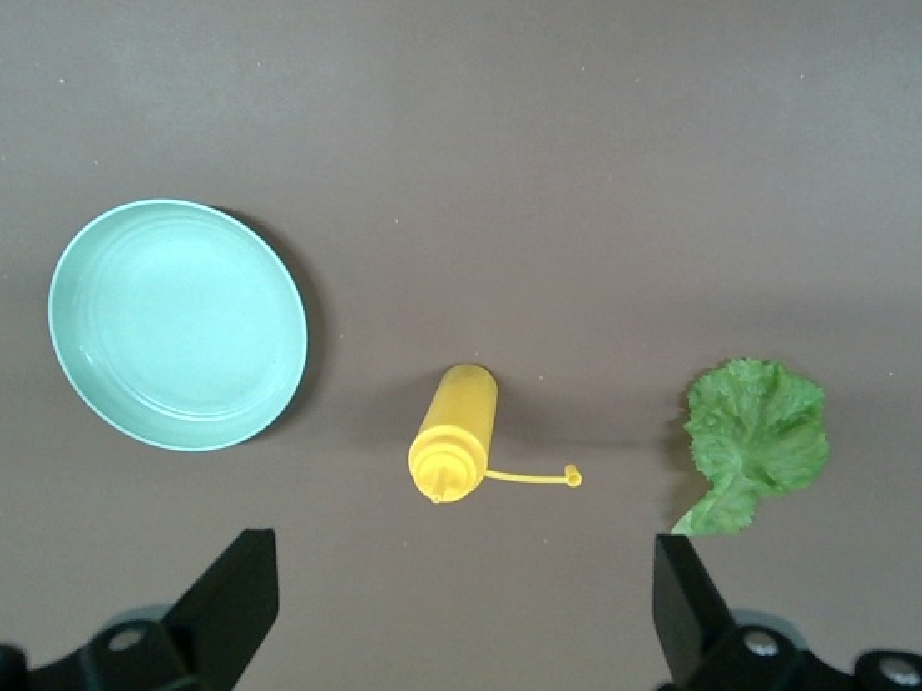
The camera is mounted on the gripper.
- I'm wondering whether the mint-green plate is less wide than 0.09 m.
- No.
- Quick one: the lettuce or the yellow squeeze bottle, which is farther out from the camera?
- The lettuce.
